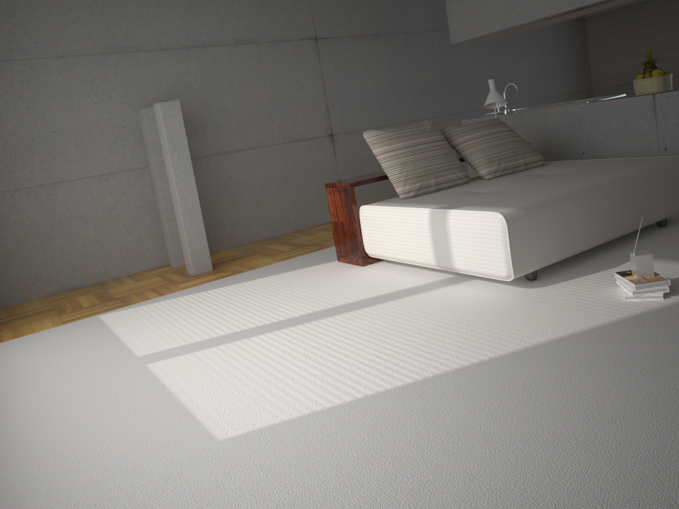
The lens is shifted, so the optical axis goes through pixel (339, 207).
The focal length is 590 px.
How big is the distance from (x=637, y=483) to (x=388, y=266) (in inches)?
123

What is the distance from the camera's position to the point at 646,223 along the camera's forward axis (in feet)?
14.3

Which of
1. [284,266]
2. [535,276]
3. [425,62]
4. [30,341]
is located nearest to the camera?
[535,276]

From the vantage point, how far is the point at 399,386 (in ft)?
8.70

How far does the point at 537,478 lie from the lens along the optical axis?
6.11ft

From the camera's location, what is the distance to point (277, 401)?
2.70 meters

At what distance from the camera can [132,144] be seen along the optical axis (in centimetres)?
623

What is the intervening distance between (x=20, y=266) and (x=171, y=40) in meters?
2.80

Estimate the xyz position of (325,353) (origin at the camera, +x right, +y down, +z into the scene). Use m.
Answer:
(-0.08, 0.79, 3.18)

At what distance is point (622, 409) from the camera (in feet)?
7.13

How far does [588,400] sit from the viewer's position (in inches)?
89.4

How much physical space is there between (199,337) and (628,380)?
8.28 ft

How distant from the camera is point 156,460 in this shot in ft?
7.73

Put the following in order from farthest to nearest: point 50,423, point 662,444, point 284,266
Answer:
point 284,266 → point 50,423 → point 662,444

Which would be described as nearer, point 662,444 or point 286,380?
point 662,444

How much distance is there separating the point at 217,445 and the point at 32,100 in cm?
462

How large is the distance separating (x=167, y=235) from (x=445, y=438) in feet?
15.0

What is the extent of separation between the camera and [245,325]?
388 centimetres

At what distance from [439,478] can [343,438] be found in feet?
1.54

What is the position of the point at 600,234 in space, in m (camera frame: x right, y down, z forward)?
(1.80, 0.19, 4.05)

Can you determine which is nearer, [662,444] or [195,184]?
[662,444]

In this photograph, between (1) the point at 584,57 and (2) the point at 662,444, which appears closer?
(2) the point at 662,444

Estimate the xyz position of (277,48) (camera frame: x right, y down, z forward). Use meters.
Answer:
(-0.75, -1.93, 7.09)
